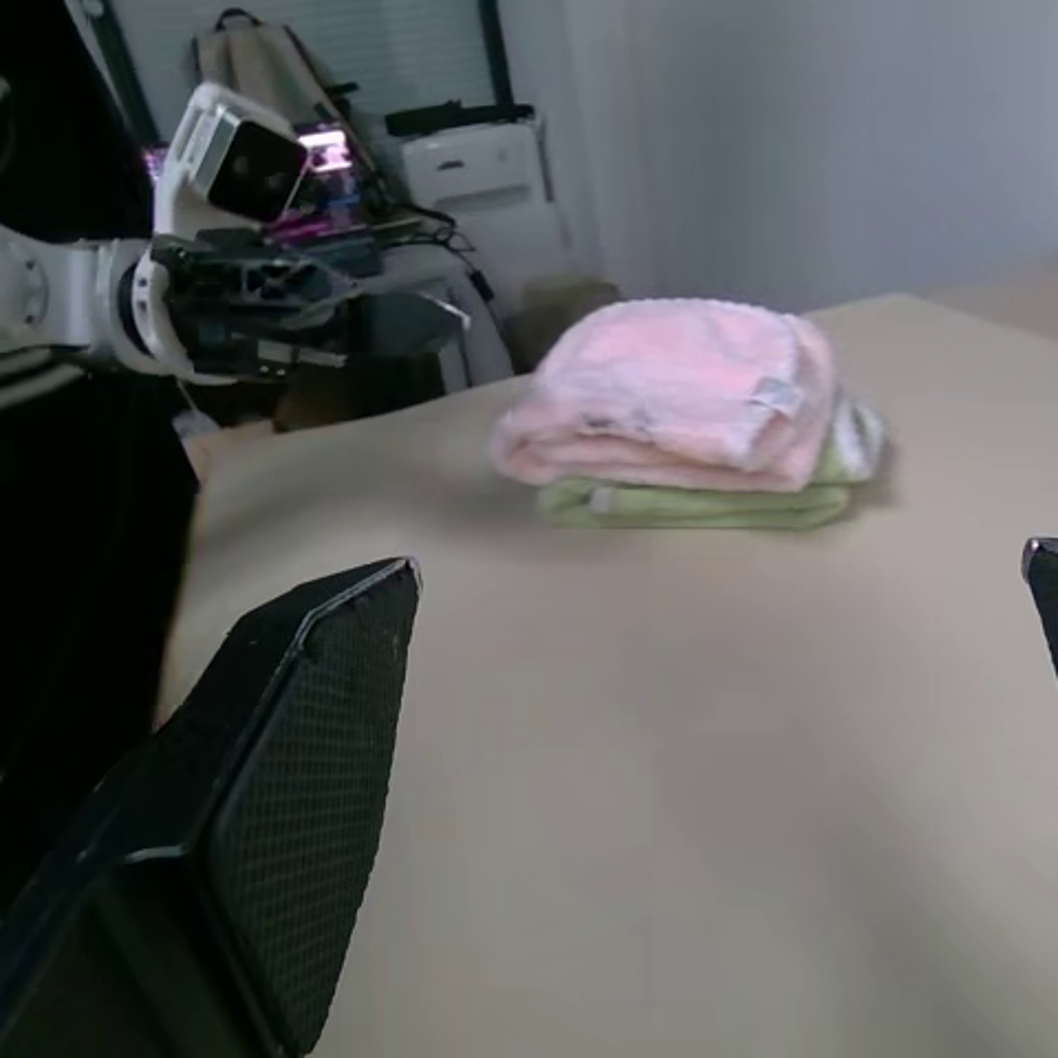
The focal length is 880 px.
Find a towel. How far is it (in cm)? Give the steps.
Location: (668, 395)
Edge pixels: (529, 389), (833, 400)
Span in pixels = sqrt((833 - 529)^2 + (400 - 389)^2) = 304 px
Actual span: about 15.9 cm
Distance = focal length * actual span / span in pixels = 880 * 15.9 / 304 = 46.0 cm
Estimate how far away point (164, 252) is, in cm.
37.9
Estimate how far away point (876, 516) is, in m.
0.447
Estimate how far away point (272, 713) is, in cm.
6.4
